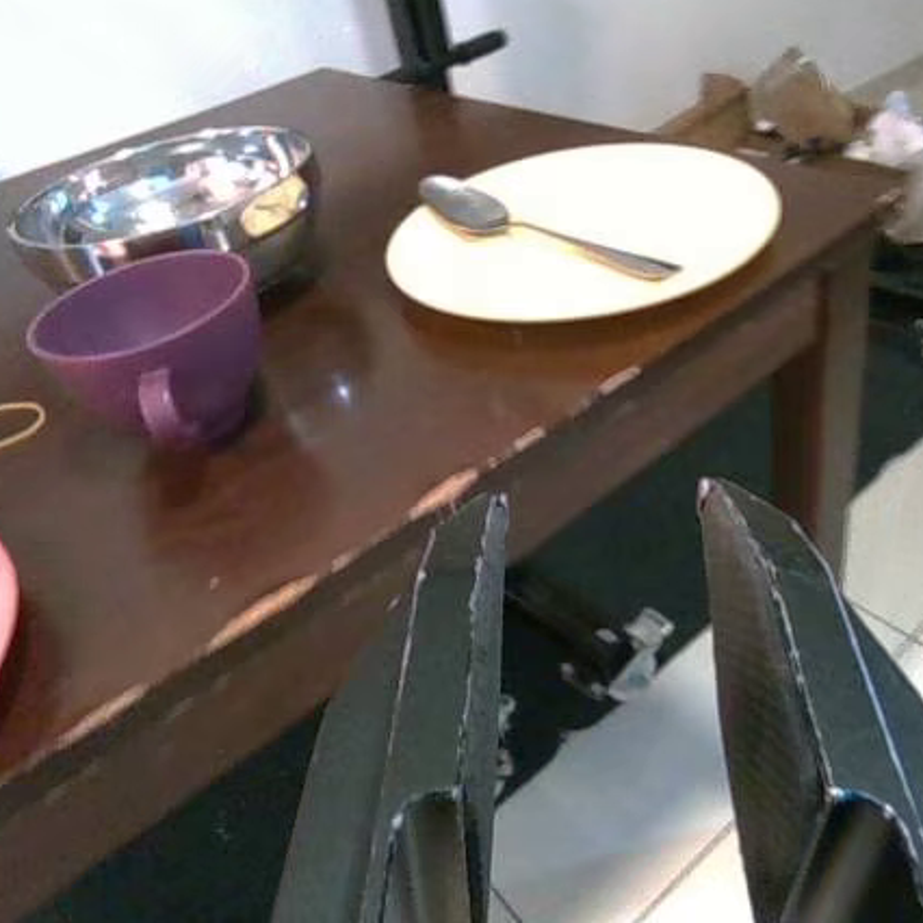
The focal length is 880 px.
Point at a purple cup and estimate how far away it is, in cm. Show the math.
Location: (163, 382)
Edge pixels: (51, 370), (258, 335)
Span in pixels = sqrt((258 - 51)^2 + (370 - 335)^2) = 210 px
Real span ≈ 8.3 cm
Distance from the camera = focal length * real span / span in pixels = 880 * 8.3 / 210 = 34.8 cm
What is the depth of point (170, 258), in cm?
41.8
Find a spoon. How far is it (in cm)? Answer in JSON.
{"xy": [475, 213], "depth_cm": 50.1}
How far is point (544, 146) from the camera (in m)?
0.62
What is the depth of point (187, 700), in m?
0.30
